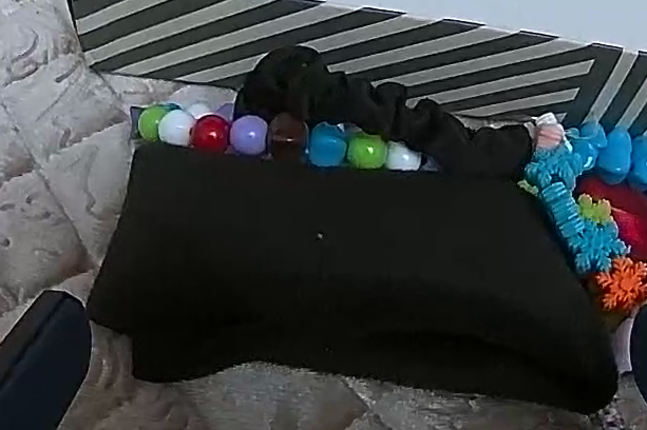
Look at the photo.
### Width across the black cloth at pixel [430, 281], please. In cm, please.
4.3 cm

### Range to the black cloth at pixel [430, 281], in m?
0.119 m

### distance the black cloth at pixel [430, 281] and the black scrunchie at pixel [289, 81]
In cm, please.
5.6 cm

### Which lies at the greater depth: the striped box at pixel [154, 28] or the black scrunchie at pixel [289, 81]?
the striped box

